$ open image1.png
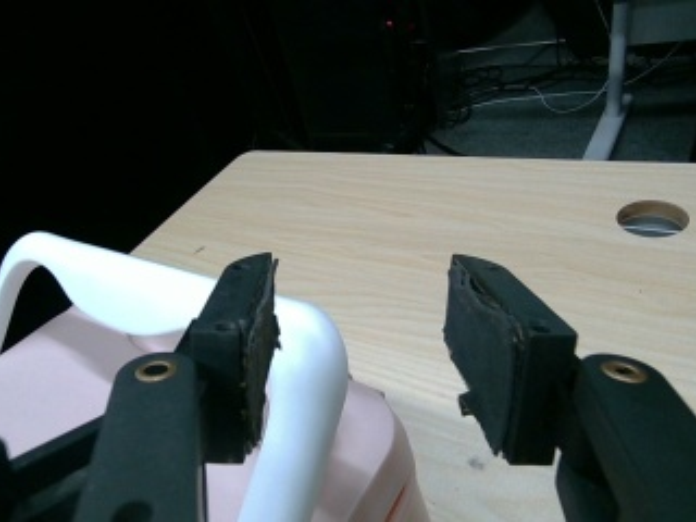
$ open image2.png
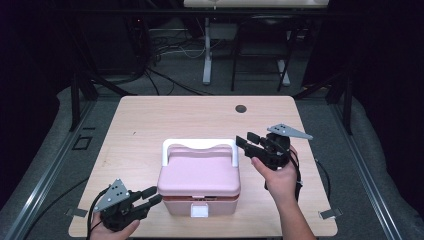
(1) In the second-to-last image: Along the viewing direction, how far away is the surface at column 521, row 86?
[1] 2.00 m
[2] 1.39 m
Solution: [1] 2.00 m
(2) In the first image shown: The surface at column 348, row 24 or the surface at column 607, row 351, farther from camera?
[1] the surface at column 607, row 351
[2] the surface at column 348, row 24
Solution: [2] the surface at column 348, row 24
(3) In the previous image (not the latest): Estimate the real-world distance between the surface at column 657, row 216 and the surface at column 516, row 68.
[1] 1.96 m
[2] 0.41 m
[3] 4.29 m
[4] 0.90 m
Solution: [1] 1.96 m
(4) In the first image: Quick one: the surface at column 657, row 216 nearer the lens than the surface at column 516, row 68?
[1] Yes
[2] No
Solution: [1] Yes
